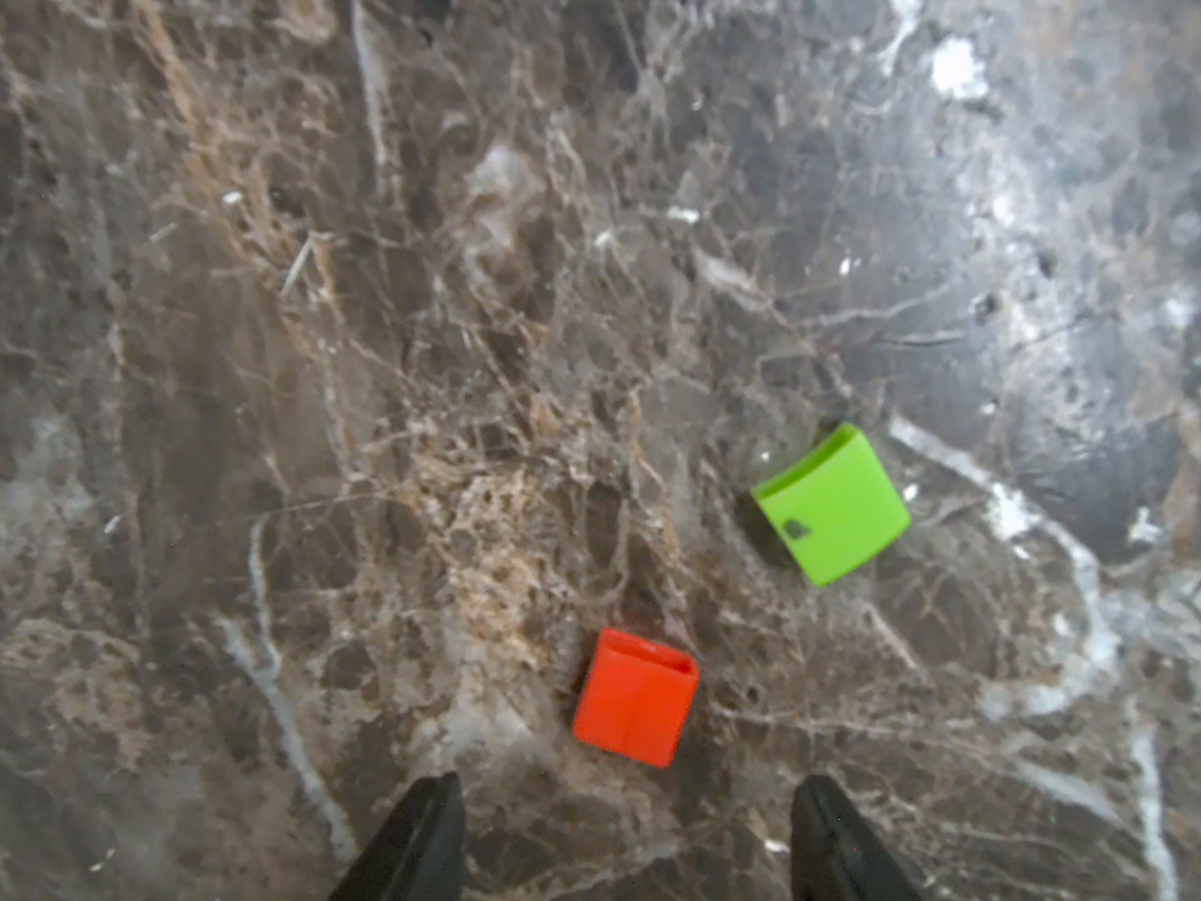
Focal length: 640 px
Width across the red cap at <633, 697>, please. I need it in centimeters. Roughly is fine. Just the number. 2
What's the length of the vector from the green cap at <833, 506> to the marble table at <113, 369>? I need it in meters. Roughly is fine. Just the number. 0.12
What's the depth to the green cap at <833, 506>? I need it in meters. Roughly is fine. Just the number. 0.10
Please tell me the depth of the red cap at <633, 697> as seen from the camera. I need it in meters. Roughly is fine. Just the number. 0.11
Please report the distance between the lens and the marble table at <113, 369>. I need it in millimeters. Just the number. 104
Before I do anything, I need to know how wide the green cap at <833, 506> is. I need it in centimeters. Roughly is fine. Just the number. 2
